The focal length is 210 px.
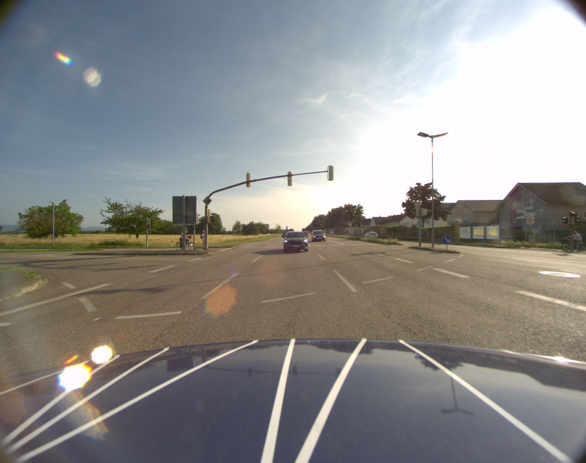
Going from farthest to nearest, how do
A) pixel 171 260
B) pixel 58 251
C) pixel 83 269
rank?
pixel 58 251 > pixel 171 260 > pixel 83 269

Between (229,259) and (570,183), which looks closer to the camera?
(229,259)

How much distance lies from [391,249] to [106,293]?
1739cm

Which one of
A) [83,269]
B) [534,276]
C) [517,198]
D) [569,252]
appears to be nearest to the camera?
[534,276]

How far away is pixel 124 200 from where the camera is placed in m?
39.2

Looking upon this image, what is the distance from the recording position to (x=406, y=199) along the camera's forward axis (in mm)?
43471

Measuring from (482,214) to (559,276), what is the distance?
56536mm

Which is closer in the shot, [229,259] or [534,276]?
[534,276]

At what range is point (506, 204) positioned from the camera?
4221 cm

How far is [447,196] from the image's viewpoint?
41499mm

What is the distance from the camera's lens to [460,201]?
53993mm

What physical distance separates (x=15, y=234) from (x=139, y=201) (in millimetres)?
15545

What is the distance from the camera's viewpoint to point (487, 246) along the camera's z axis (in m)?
21.2

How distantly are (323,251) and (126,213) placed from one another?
36940 millimetres

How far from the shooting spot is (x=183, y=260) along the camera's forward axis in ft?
42.5

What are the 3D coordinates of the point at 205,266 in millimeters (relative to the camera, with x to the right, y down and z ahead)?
(-4319, 1765, 10424)

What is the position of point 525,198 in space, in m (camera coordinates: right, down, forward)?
(42.81, -6.10, 38.70)

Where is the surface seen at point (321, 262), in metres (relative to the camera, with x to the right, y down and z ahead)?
(1.49, 1.61, 10.97)

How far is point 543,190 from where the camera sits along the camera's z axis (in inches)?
1477

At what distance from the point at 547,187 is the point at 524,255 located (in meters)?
40.5

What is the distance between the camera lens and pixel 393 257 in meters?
11.9

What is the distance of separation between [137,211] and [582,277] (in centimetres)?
5380

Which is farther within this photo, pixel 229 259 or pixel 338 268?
pixel 229 259
